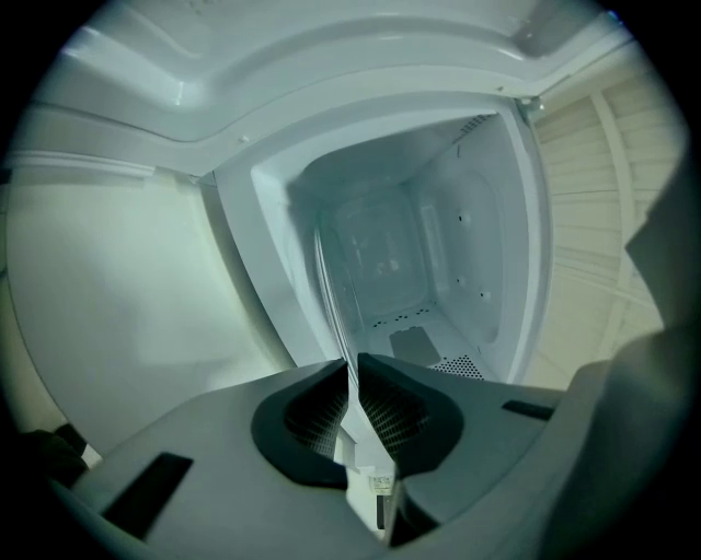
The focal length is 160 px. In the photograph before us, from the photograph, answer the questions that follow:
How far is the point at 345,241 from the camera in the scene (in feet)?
1.13

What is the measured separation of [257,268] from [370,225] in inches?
10.97

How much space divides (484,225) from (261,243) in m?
0.21

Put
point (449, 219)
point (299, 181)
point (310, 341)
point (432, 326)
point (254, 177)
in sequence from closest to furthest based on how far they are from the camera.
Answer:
point (254, 177)
point (310, 341)
point (299, 181)
point (449, 219)
point (432, 326)

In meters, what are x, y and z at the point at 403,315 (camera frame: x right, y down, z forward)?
(0.116, 0.081, 0.357)

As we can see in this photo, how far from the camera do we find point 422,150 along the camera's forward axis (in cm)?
15.3

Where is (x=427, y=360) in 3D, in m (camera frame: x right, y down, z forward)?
(0.122, 0.131, 0.238)

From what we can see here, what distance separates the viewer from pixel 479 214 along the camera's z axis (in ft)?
0.49

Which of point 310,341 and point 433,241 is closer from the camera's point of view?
point 310,341

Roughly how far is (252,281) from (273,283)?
0.01m

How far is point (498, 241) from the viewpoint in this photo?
0.429 ft

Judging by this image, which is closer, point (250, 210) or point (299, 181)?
point (250, 210)

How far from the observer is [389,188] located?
307 millimetres

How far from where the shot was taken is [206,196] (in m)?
0.09

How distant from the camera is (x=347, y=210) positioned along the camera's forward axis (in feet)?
1.07

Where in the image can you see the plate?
(332,294)

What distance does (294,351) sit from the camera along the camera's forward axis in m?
0.11

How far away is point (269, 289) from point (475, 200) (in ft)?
0.70
